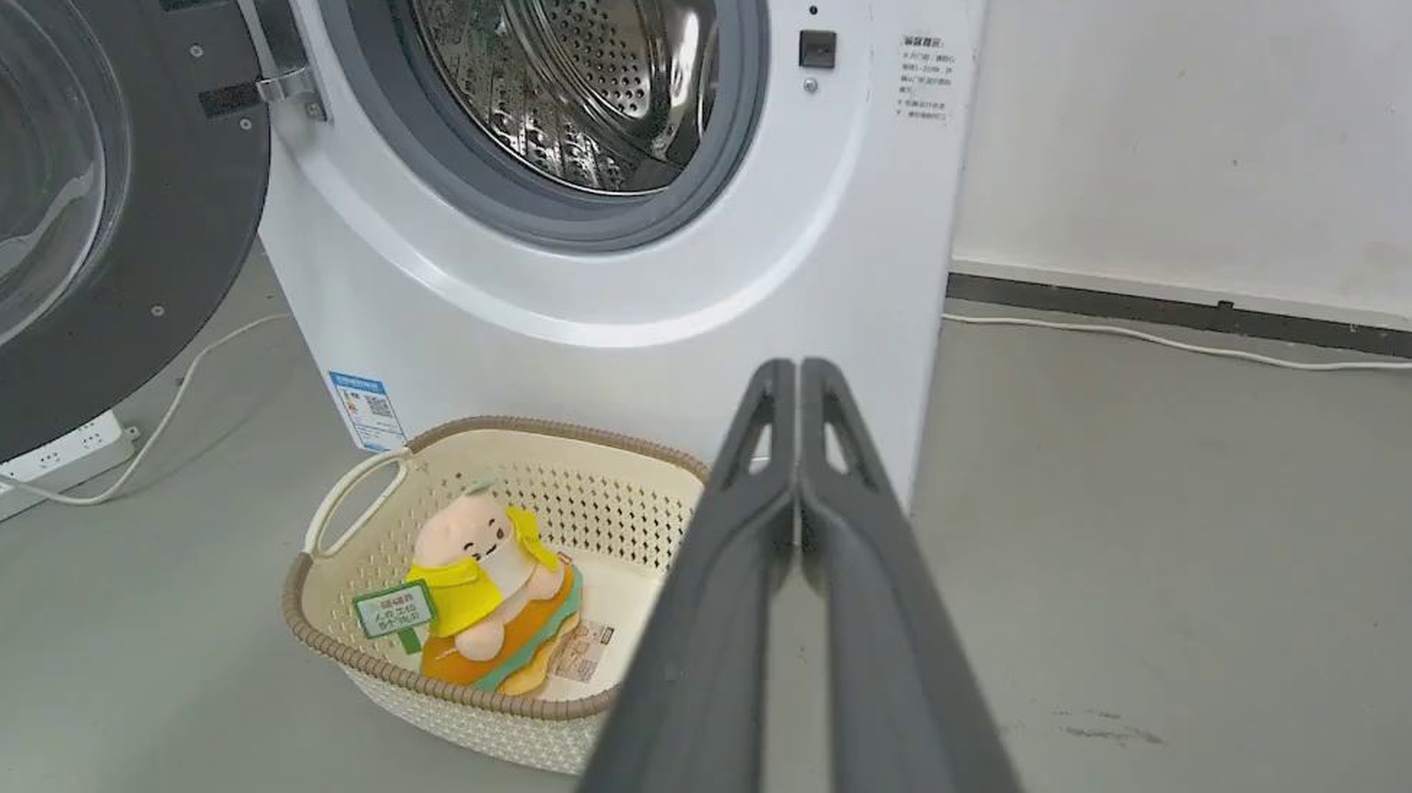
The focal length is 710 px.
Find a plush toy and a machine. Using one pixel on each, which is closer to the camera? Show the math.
Plush toy: pixel (503, 585), depth ≈ 54.5 cm
Machine: pixel (555, 61), depth ≈ 81.9 cm
Comparison: 54.5 < 81.9
Closer: plush toy
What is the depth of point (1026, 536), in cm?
72.4
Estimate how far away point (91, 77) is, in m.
0.428
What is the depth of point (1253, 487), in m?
0.766
